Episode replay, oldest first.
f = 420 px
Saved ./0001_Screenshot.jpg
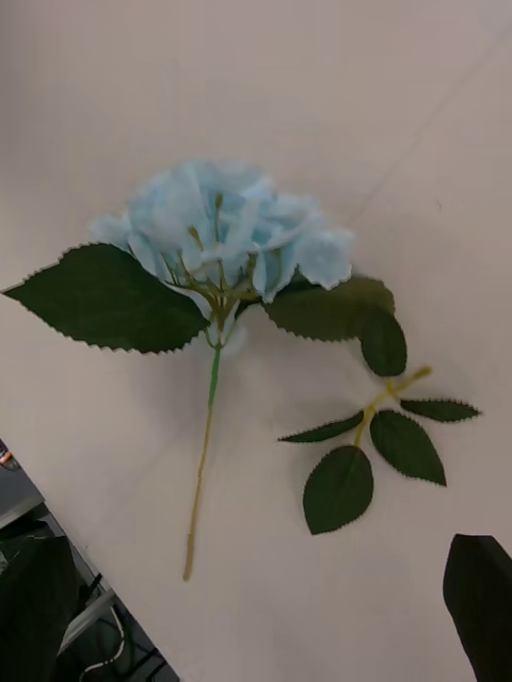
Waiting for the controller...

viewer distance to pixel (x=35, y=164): 392 millimeters.
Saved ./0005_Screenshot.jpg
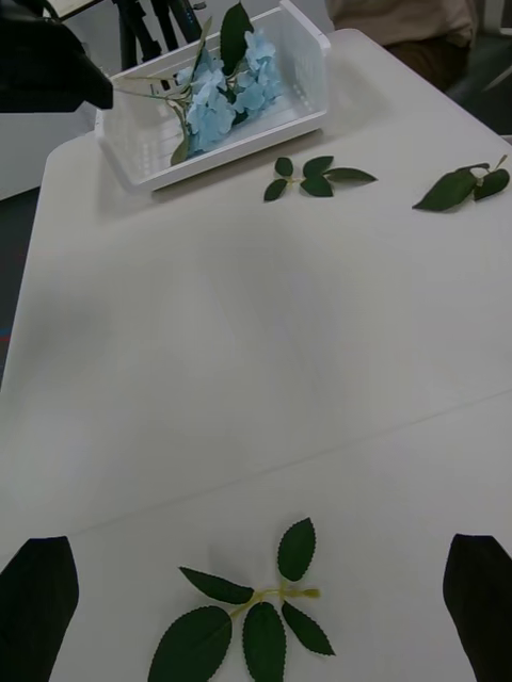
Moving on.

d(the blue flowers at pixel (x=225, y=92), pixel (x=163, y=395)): 538 millimeters.
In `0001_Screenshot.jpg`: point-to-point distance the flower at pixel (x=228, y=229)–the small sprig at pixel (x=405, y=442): 171 millimeters.
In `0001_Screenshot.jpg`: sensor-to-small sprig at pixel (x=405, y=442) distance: 265 millimeters.
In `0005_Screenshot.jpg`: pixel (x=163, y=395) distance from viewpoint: 457 millimeters.
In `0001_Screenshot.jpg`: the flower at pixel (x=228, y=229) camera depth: 235 millimeters.
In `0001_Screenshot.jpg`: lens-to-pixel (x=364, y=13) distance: 273 millimeters.
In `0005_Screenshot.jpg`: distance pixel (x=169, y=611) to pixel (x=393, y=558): 181 millimeters.
